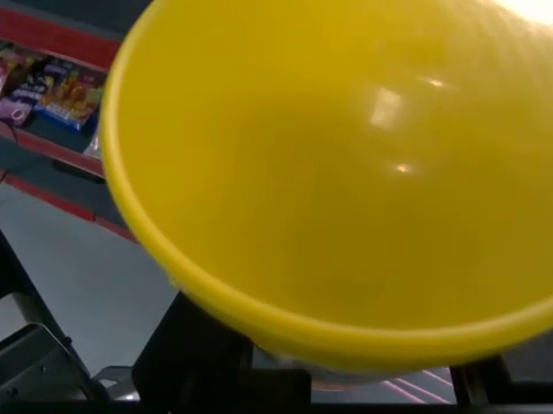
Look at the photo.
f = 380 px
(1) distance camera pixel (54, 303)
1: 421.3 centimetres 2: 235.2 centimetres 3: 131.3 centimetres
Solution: 3
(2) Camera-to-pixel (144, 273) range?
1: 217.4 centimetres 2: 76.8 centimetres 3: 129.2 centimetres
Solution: 3
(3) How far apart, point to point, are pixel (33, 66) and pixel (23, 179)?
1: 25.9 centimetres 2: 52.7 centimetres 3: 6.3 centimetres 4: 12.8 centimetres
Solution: 2
